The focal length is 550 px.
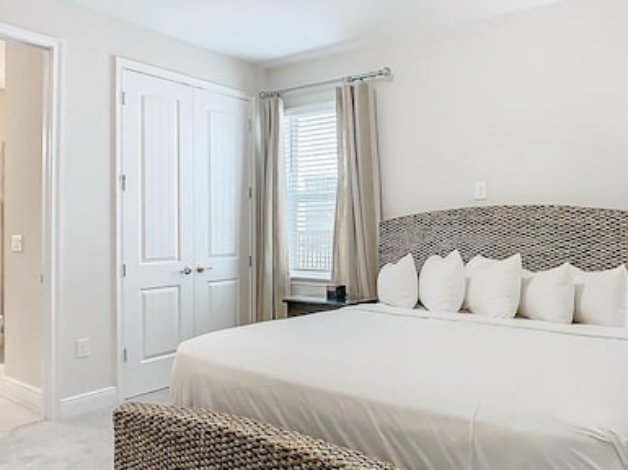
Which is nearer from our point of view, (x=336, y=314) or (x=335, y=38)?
(x=336, y=314)

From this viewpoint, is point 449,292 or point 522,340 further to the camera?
point 449,292

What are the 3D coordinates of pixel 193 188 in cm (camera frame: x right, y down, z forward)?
(-95, -37, 446)

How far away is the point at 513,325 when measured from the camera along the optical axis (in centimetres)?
272

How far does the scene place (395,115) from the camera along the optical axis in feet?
13.6

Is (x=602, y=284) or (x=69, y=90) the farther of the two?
(x=69, y=90)

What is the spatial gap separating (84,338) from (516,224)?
291cm

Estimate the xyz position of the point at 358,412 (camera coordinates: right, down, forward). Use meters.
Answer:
(0.15, 0.57, 1.76)

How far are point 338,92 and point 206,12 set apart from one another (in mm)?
1146

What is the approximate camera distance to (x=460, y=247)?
357cm

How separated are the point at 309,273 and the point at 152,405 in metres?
2.52

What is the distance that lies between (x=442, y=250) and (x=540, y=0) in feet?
5.61

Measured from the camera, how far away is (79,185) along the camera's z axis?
148 inches

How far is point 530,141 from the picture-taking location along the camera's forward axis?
11.4ft

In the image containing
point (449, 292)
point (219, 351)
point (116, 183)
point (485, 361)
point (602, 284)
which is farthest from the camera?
point (116, 183)

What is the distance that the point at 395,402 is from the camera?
66.3 inches

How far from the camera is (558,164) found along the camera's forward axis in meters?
3.37

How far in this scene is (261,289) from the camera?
4.85 metres

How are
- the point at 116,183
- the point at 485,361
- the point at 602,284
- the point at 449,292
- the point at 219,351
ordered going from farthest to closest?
the point at 116,183 → the point at 449,292 → the point at 602,284 → the point at 219,351 → the point at 485,361

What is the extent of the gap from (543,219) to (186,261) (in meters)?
2.69

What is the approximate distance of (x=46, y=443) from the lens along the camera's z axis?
10.7ft

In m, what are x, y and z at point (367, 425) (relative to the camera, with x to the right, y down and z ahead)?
(0.17, 0.60, 1.73)

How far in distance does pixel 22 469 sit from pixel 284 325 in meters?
1.51
